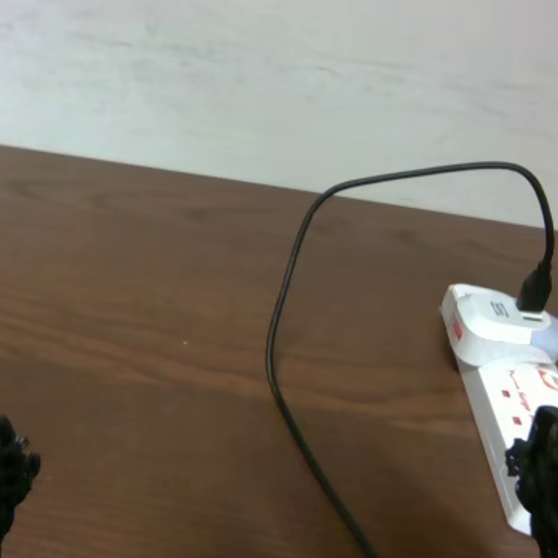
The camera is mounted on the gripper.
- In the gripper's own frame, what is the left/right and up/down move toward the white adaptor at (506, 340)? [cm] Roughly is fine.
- 16 cm right, then 11 cm down
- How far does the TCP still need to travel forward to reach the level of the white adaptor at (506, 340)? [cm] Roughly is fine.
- 22 cm
